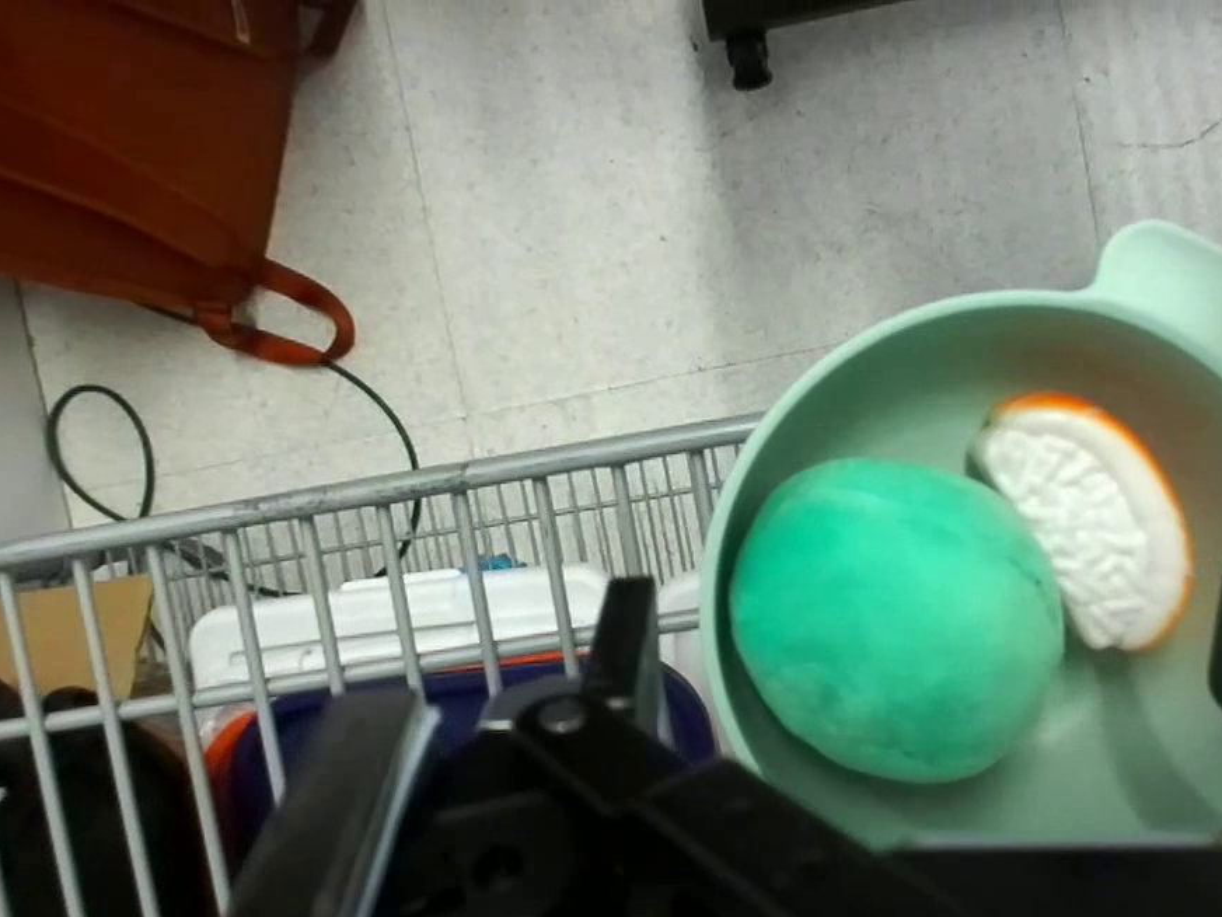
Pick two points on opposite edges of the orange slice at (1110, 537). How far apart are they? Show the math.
Real span ~ 5.6 cm
Endpoints: (1028, 395), (1167, 634)
Apparent span = sqrt((1167 - 1028)**2 + (634 - 395)**2) = 276 px
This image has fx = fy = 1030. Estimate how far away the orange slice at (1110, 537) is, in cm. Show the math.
Distance = focal length * real span / apparent span = 1030 * 5.6 / 276 = 20.9 cm
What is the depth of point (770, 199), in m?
0.932
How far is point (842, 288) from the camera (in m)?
0.934
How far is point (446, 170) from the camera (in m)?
0.946
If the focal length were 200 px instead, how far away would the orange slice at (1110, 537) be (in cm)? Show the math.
Distance = focal length * real span / apparent span = 200 * 5.6 / 276 = 4.1 cm
